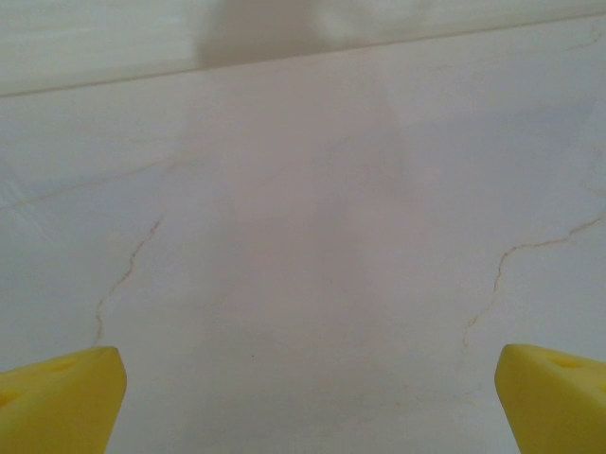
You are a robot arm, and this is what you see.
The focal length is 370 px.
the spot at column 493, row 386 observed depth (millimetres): 159
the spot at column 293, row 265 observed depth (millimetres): 211
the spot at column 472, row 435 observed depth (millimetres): 146
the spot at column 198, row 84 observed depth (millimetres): 371
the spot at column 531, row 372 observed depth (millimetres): 80
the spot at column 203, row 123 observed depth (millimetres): 321
